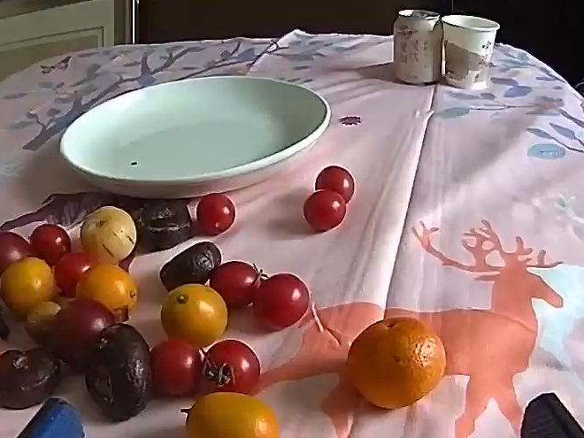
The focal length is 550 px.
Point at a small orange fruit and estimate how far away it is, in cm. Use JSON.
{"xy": [397, 357], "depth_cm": 24.5}
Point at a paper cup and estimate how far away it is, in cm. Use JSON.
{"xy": [466, 34], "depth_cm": 61.1}
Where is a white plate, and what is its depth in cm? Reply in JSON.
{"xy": [195, 134], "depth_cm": 53.8}
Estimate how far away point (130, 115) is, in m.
0.560
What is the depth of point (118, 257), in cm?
36.3
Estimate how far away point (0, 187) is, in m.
0.483
